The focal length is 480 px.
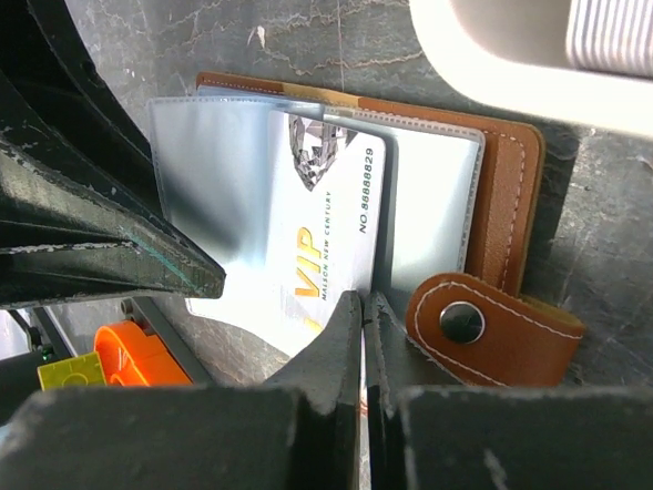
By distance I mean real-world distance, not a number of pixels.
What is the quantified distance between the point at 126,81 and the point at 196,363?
0.535 feet

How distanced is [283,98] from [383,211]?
6.1 cm

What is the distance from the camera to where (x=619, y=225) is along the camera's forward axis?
3.82 inches

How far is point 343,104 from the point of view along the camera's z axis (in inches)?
5.90

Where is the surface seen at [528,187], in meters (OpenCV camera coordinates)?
(0.047, -0.013, 0.107)

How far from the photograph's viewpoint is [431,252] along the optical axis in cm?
12.9

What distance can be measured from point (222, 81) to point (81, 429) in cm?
19.0

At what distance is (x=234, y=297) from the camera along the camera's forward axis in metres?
0.202

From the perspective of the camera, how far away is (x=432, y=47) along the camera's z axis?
5.6 cm

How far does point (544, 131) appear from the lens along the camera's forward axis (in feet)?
0.347

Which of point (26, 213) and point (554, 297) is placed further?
point (26, 213)

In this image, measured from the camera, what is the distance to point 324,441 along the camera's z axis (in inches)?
1.77

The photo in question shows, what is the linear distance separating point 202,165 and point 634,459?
0.167m

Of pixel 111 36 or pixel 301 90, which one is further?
pixel 111 36

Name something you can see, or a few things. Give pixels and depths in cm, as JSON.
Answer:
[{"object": "half-inserted VIP card", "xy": [328, 238], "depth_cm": 15.6}]

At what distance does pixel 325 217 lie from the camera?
0.508ft

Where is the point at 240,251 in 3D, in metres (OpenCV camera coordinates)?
(-0.033, 0.002, 0.189)
